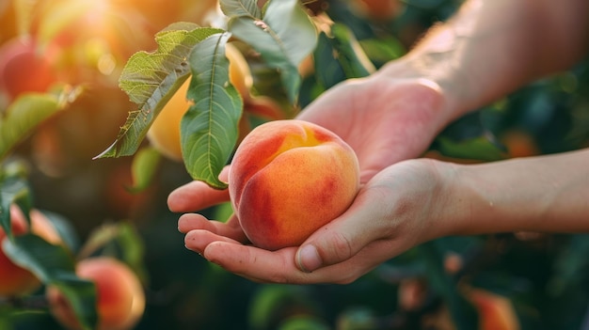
I want to know how far the peach @ [291, 181] is from the camera. I need it in millimeters.
670
Estimate the distance between the camera and pixel [109, 272]. I need it in millimeters.
969
Give me the depth of pixel [378, 51]. I need it in millimeters.
932
